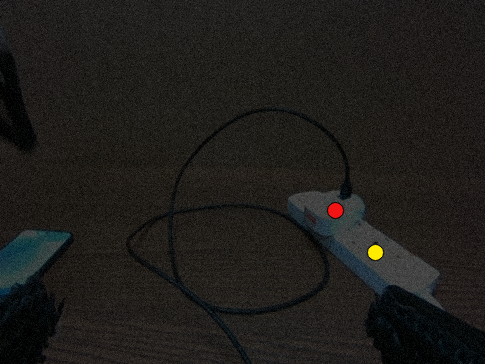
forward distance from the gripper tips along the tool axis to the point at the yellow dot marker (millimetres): 220
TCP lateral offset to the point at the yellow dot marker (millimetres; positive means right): +167
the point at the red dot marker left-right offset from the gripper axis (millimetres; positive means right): +133
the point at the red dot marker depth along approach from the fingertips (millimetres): 262
